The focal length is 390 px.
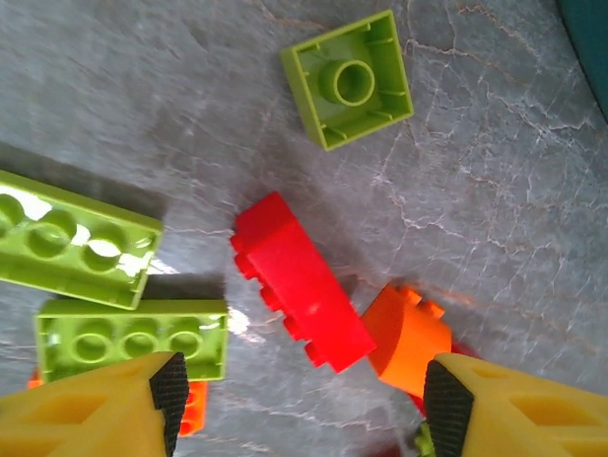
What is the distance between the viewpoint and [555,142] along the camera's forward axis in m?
0.17

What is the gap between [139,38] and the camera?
0.12 m

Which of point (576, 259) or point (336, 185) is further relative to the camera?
point (576, 259)

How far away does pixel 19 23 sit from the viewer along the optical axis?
0.11m

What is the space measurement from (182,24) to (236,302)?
0.10m

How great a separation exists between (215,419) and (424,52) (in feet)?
0.59

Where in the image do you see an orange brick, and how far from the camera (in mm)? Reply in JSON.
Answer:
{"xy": [409, 331], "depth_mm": 157}

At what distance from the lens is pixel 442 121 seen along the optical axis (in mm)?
153

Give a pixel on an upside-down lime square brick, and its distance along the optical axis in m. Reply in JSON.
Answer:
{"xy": [350, 81], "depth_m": 0.123}

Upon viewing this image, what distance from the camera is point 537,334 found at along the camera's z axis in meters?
0.22

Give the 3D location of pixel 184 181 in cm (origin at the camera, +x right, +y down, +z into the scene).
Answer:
(-4.2, -1.7, 13.5)

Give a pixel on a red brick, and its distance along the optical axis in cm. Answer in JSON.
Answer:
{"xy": [301, 280], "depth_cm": 12.6}

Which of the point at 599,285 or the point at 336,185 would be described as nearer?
the point at 336,185

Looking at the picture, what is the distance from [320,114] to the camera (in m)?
0.13

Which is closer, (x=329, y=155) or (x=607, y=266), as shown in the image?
(x=329, y=155)

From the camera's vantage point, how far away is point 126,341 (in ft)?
0.47

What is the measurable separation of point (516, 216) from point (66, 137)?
18.6 centimetres

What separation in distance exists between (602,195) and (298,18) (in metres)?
0.17

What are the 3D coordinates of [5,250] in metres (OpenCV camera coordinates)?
(-0.093, 0.007, 0.119)

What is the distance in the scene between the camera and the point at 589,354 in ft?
0.77
